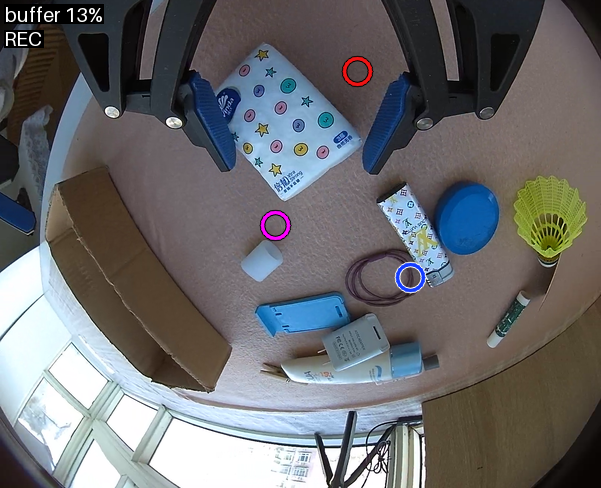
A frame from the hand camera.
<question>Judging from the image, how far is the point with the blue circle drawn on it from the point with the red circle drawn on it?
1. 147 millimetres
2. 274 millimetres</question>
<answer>1. 147 millimetres</answer>
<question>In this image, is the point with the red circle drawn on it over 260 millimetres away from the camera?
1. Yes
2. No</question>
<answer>2. No</answer>
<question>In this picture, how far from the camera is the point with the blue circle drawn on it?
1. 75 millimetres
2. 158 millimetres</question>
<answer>2. 158 millimetres</answer>
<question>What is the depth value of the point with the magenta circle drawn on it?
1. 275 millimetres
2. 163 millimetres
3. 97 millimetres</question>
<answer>2. 163 millimetres</answer>
